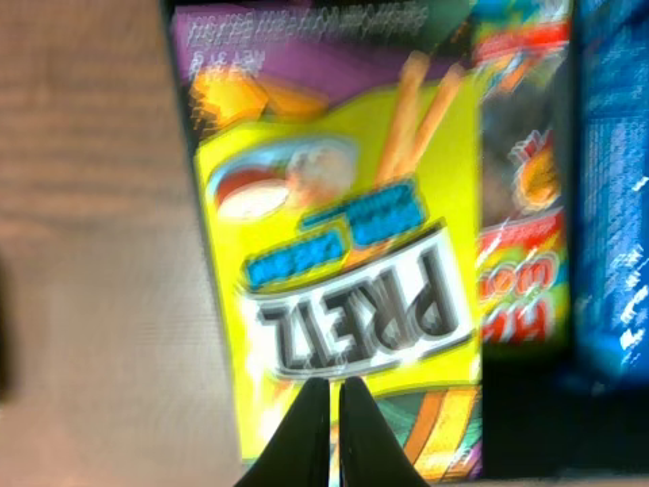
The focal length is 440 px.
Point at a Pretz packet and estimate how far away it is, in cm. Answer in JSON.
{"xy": [335, 94], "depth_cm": 11.6}
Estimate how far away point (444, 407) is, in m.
0.142
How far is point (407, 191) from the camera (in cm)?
12.3
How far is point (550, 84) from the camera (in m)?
0.169
